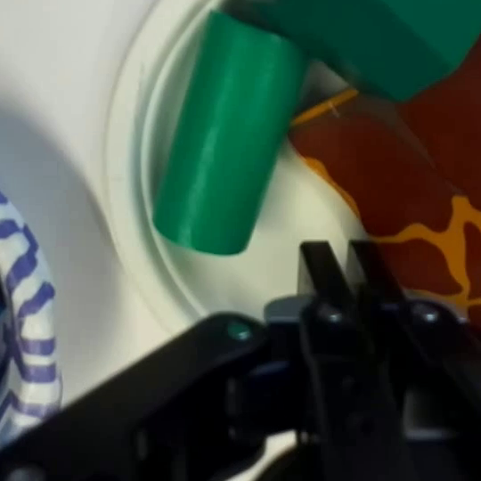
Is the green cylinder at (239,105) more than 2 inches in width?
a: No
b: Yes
a: No
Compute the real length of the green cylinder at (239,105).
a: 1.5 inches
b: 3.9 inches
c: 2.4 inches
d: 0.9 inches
c: 2.4 inches
